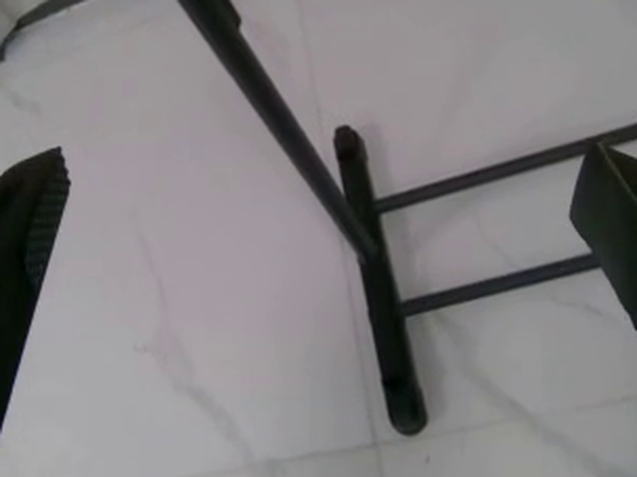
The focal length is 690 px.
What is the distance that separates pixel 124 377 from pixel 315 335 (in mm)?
269

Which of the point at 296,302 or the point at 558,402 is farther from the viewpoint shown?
the point at 296,302

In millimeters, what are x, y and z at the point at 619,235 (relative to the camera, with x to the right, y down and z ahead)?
(86, -1, 201)

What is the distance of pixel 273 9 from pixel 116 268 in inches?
19.22

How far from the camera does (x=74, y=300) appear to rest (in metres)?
0.98

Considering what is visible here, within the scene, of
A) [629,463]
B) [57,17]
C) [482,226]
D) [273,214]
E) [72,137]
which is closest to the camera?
[629,463]

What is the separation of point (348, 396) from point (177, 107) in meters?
0.54

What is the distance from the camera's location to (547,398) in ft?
2.44

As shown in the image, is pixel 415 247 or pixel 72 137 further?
pixel 72 137

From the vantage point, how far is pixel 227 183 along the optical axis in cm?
98.0

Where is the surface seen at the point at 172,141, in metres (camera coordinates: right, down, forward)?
(-0.229, -0.153, 1.041)

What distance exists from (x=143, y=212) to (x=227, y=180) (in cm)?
13.9

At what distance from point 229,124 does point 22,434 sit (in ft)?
1.73

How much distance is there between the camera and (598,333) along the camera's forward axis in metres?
0.76

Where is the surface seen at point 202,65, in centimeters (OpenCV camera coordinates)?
(-19.0, -28.1, 107.5)

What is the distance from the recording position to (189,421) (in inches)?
33.56

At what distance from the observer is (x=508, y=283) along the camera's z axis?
0.80 meters

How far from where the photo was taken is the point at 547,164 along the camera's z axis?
84.5cm

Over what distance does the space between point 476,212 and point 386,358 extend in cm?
21.8

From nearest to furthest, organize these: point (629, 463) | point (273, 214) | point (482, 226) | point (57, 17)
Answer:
point (629, 463) → point (482, 226) → point (273, 214) → point (57, 17)

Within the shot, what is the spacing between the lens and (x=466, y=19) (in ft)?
3.17

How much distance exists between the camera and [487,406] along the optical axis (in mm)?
759

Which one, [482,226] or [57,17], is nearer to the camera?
[482,226]
